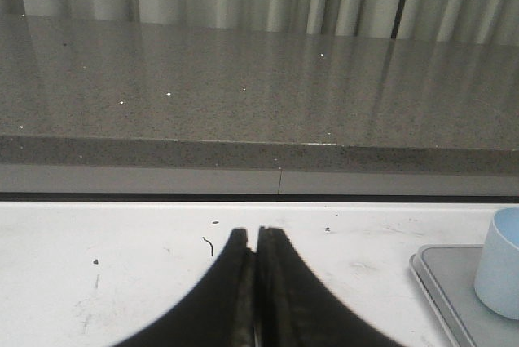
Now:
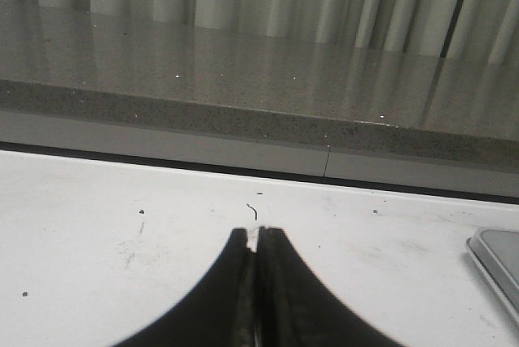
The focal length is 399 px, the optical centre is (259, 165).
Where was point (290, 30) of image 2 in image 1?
[240, 20]
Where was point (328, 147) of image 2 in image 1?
[279, 168]
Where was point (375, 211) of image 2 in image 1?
[327, 228]
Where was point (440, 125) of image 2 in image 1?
[384, 137]
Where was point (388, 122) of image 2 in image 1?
[335, 140]
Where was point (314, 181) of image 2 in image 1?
[269, 200]
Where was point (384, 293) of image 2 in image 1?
hidden
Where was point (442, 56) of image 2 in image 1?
[393, 37]
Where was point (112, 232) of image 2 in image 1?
[67, 291]
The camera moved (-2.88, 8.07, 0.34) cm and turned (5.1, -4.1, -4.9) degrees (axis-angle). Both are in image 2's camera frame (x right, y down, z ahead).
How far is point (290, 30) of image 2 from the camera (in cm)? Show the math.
Same point in image 1: (240, 20)
Lens distortion: small
Without the rotation = (240, 20) rotated by (-5.1, 4.1, 4.9) degrees = (279, 59)
Shift in y = 59 - 30 = 29 px
Pixels from centre = 59 - 165 = -106 px
Depth = (focal length × move down - pixels from centre × move ahead) / shift = (399 × 8.07 - (-106) × 0.34) / 29 = (3219.93 - (-36.04)) / 29 = 3255.97 / 29 = 112.3 cm
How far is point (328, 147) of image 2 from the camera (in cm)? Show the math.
Same point in image 1: (279, 168)
Lens distortion: small
Without the rotation = (279, 168) rotated by (-5.1, 4.1, 4.9) degrees = (306, 207)
Shift in y = 207 - 147 = 60 px
Pixels from centre = 207 - 165 = 42 px
Depth = (focal length × move down - pixels from centre × move ahead) / shift = (399 × 8.07 - 42 × 0.34) / 60 = (3219.93 - 14.28) / 60 = 3205.65 / 60 = 53.4 cm
